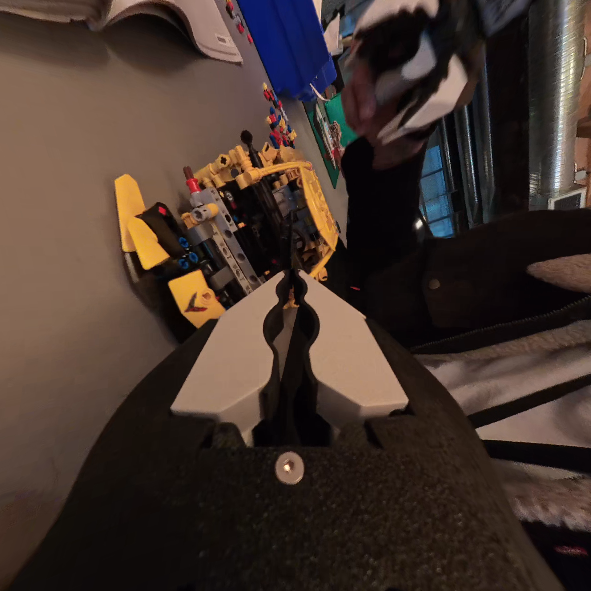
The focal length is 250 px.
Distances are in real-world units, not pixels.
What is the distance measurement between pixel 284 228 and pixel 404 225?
285 millimetres

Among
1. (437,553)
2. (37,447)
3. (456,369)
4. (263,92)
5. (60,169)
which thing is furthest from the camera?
(263,92)

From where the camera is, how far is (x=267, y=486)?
0.155 ft

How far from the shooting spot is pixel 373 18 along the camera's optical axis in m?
0.143

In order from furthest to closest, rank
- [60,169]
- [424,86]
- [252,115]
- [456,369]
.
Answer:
[252,115], [456,369], [424,86], [60,169]

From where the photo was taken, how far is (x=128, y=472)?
0.052 meters

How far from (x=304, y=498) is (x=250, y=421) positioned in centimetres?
2.8

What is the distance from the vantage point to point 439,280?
12.48 inches

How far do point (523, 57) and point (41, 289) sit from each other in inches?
226.12

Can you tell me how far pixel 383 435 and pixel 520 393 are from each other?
26.3 centimetres

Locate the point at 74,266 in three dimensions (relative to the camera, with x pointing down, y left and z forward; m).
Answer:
(-0.011, 0.085, 0.096)

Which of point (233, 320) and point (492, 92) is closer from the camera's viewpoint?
point (233, 320)

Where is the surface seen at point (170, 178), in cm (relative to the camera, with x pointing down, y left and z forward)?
(-7.3, 7.8, 15.5)

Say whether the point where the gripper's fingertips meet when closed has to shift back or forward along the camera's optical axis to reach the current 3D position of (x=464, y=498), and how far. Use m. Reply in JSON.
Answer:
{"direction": "back", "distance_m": 0.105}

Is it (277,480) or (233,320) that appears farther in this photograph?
(233,320)

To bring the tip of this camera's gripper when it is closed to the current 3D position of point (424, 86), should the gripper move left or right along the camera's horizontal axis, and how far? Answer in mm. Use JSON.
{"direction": "right", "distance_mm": 106}

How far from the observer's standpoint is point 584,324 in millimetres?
223

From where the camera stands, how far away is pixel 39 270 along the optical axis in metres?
0.086

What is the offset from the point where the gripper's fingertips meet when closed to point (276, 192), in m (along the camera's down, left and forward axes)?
(-0.075, 0.016, 0.062)

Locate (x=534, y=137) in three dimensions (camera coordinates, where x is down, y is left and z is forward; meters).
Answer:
(-1.847, -2.795, 2.903)

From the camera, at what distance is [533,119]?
2.828 m

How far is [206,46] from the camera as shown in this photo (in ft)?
0.791

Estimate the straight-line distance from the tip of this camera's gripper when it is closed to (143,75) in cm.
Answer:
15.7

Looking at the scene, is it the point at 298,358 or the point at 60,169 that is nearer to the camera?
the point at 60,169

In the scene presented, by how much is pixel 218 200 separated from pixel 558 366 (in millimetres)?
325

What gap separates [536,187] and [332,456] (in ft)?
14.903

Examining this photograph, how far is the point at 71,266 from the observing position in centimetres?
9.5
